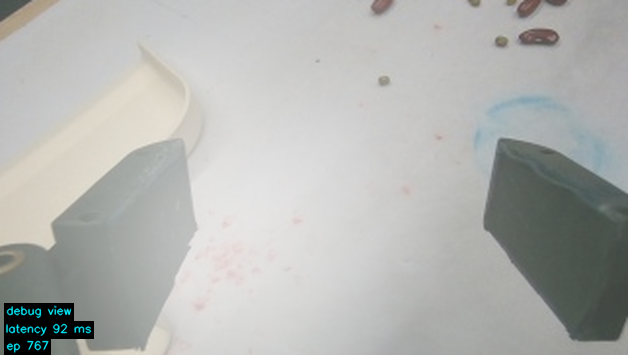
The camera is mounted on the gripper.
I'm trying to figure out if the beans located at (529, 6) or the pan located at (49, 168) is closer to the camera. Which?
the beans
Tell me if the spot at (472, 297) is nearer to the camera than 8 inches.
yes
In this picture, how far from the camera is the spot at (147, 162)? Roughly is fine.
approximately 4 inches
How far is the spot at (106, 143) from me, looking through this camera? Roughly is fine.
approximately 9 inches
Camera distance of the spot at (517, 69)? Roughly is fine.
approximately 7 inches
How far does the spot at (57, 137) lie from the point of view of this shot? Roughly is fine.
approximately 10 inches
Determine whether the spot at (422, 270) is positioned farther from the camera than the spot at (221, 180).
no
